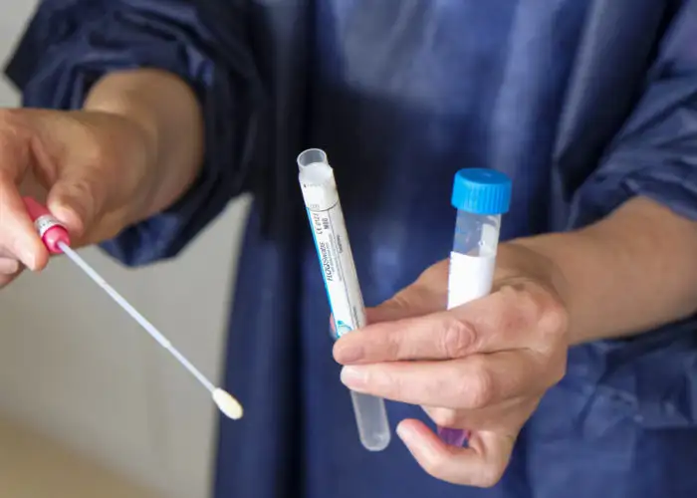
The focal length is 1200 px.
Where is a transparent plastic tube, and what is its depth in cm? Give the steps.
Position in the image: (340, 280)
Endpoints: (313, 148), (378, 450)
Size in the image = √((378 - 313)² + (450 - 148)²) = 309 px
Real size ≈ 12.3 cm
Depth = focal length × real size / size in the image = 1200 × 12.3 / 309 = 47.8 cm
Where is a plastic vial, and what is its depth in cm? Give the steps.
Position in the image: (474, 244)
Endpoints: (450, 443), (484, 170)
Size in the image = √((484 - 450)² + (443 - 170)²) = 275 px
Real size ≈ 10.8 cm
Depth = focal length × real size / size in the image = 1200 × 10.8 / 275 = 47.1 cm
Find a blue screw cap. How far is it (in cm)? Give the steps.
Position in the image: (481, 191)
Endpoints: (453, 187), (510, 195)
Size in the image = √((510 - 453)² + (195 - 187)²) = 58 px
Real size ≈ 2.1 cm
Depth = focal length × real size / size in the image = 1200 × 2.1 / 58 = 43.4 cm
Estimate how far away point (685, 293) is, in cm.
54.8
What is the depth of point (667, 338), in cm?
56.5
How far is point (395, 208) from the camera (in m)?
0.62
